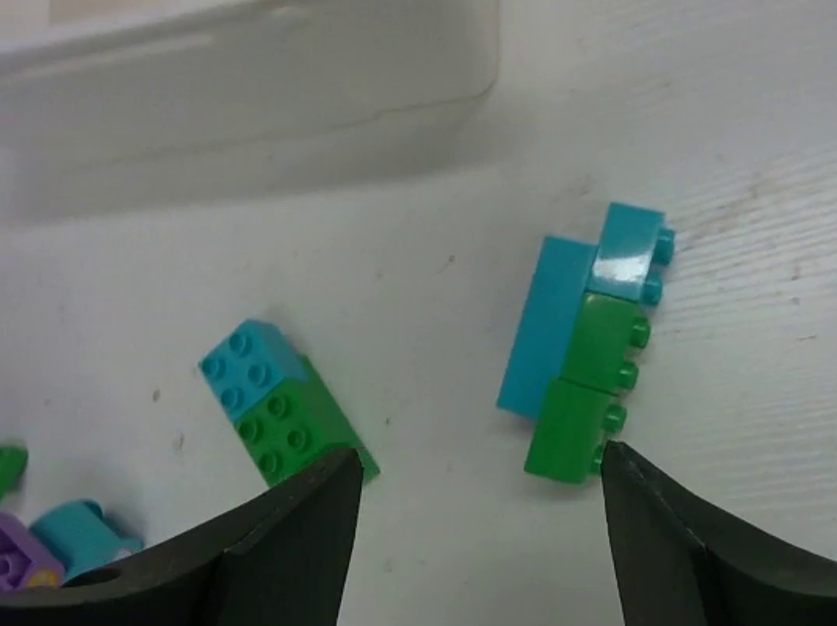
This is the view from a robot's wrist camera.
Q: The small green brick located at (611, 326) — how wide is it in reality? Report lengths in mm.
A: 20 millimeters.
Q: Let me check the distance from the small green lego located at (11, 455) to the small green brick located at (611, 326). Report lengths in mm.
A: 306 millimeters.
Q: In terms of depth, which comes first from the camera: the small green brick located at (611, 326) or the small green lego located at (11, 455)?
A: The small green brick.
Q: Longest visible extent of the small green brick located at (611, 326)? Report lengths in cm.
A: 3.1 centimeters.
